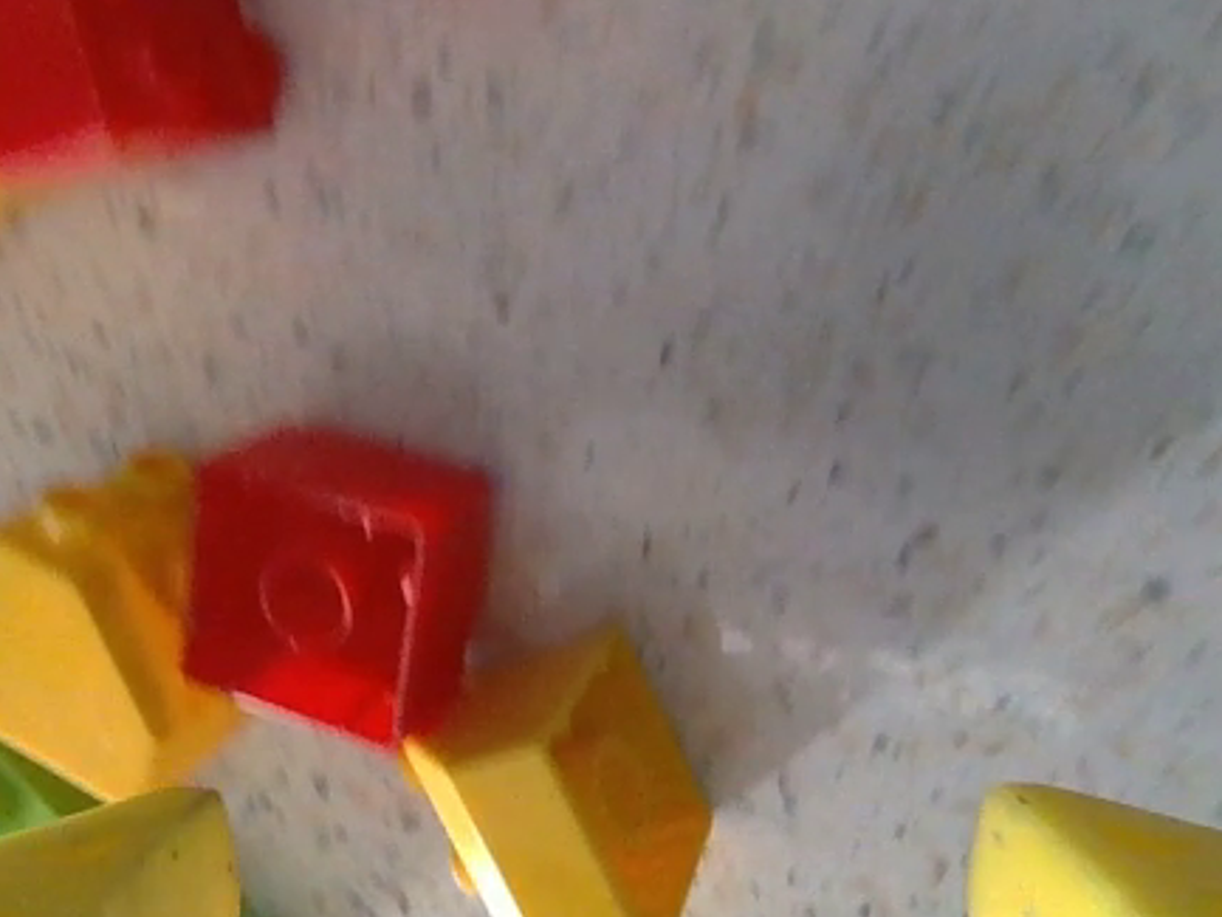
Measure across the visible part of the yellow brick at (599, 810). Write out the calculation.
Real size ≈ 3.3 cm
Edge pixels: (459, 877), (689, 768)
Size in pixels = √((689 - 459)² + (877 - 768)²) = 255 px
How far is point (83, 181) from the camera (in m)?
0.16
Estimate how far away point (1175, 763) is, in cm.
13.0
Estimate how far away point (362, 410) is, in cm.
15.1
